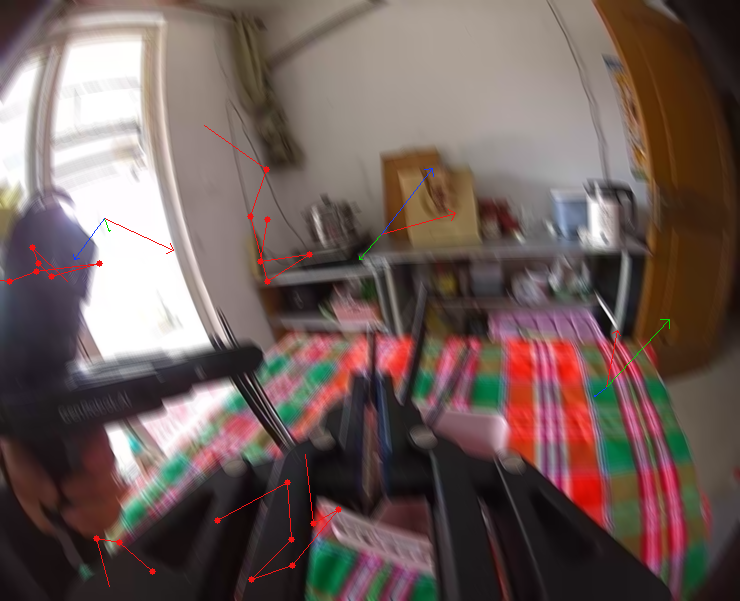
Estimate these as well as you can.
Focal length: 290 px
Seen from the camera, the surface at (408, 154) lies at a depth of 129 centimetres.
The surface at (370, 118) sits 129 centimetres from the camera.
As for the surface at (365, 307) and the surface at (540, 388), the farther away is the surface at (365, 307).
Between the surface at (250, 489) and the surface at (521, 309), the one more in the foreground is the surface at (250, 489).
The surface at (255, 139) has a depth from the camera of 132 centimetres.
